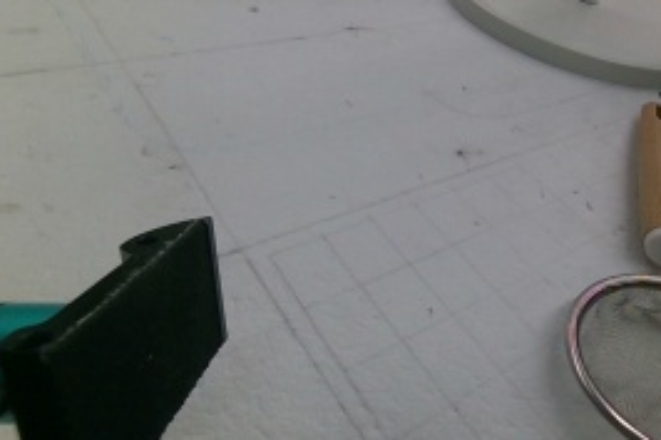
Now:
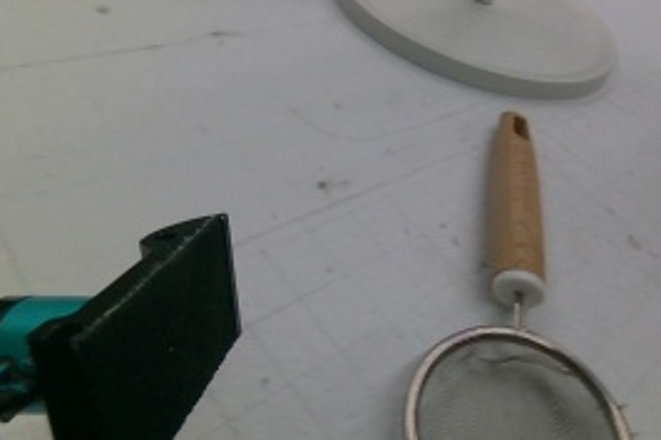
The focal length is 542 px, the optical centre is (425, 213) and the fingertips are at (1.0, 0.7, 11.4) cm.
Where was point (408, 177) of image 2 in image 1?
[538, 150]
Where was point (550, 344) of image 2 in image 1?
out of view
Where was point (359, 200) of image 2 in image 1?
[495, 166]
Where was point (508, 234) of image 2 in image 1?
[658, 198]
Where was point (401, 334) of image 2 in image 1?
[550, 281]
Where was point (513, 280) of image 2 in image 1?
out of view
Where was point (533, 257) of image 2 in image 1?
out of view
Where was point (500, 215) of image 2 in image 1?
[650, 182]
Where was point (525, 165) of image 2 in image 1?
out of view
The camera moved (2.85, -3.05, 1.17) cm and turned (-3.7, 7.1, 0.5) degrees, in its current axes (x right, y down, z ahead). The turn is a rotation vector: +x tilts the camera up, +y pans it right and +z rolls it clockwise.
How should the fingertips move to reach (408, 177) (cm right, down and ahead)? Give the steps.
Same point in image 1: (538, 150)
Lens distortion: small
With the camera's turn undone = (538, 150) rotated by (3.7, -7.1, -0.5) degrees = (469, 115)
Parallax in y = 115 - 177 = -62 px
Pixels from centre = 115 - 213 = -98 px
Depth = (focal length * move down - pixels from centre * move ahead) / parallax = (542 * (-3.05) - (-98) * 1.17) / (-62) = (-1653.1 - (-114.66)) / (-62) = -1538.44 / (-62) = 24.8 cm
Right of the camera = (x - centre x) * depth / focal length = (408 - 425) * 24.8 / 542 = -0.8 cm
Down from the camera = (y - centre y) * depth / focal length = (177 - 213) * 24.8 / 542 = -1.6 cm
Offset = (right, down, depth) - fingertips = (-0.8, -1.6, 24.8) - (1.0, 0.7, 11.4) = (-1.8, -2.3, 13.4) cm
Between the fingers? no
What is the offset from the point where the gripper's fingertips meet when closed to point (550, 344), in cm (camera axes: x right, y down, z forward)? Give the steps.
Same point in image 1: out of view, so can't triangulate
Depth by eye: about 18.6 cm
Right of the camera = (x - centre x) * depth / focal length = (550 - 425) * 18.6 / 542 = 4.3 cm
Down from the camera = (y - centre y) * depth / focal length = (344 - 213) * 18.6 / 542 = 4.5 cm
Offset = (right, down, depth) - fingertips = (4.3, 4.5, 18.6) - (1.0, 0.7, 11.4) = (3.3, 3.8, 7.2) cm
Between the fingers? no
